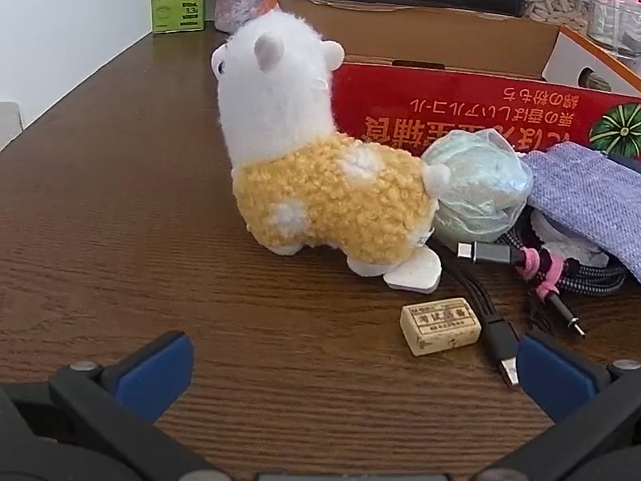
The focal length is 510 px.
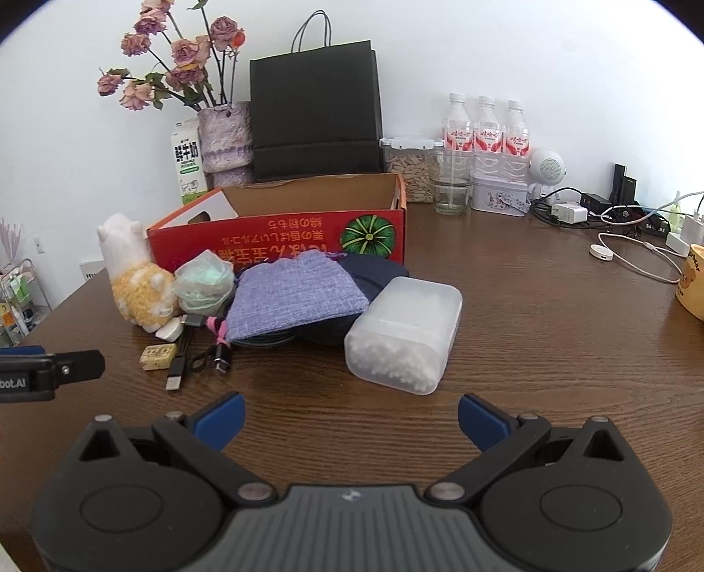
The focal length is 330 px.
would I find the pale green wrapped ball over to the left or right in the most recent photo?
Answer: left
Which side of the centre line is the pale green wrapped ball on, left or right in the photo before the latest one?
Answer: right
